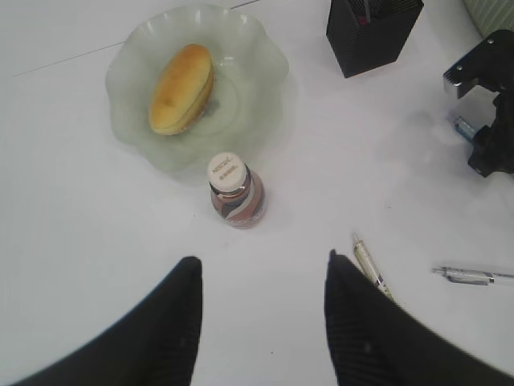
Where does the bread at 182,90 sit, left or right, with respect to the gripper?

left

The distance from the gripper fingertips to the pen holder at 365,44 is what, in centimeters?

approximately 39.9 cm

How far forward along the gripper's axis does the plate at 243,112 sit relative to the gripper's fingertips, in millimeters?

approximately 409 mm

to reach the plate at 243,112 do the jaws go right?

no

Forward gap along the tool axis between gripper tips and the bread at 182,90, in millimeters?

approximately 362 mm

